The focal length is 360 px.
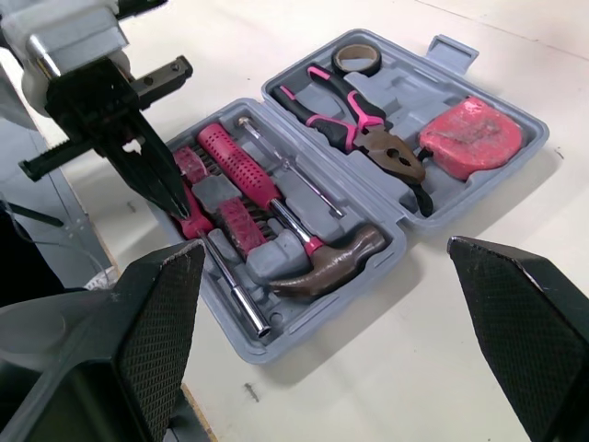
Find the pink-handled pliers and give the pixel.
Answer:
[358,125]

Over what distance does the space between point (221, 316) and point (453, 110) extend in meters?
0.216

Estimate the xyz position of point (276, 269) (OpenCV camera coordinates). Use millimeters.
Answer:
(-13, 30, 226)

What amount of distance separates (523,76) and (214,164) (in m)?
0.272

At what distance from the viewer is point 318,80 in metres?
0.320

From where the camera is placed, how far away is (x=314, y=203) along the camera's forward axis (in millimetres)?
250

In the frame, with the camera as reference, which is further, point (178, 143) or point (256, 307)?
point (178, 143)

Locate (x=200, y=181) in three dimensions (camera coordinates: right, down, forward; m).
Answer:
(-0.075, -0.030, 0.277)

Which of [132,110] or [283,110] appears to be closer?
[132,110]

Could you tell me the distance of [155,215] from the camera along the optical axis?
0.886 ft

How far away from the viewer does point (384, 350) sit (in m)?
0.205

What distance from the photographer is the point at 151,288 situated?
0.222 ft

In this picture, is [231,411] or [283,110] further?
[283,110]

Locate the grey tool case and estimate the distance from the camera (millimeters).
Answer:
(342, 304), 206 millimeters

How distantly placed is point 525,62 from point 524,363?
0.337 metres

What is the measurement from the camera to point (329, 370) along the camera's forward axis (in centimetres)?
20.4

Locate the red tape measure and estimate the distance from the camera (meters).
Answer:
(475, 133), 0.248 meters

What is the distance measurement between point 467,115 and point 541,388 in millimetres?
233

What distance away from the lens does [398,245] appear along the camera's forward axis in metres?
0.216

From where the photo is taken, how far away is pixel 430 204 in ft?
0.762

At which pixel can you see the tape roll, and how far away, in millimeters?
[354, 59], 334 millimeters
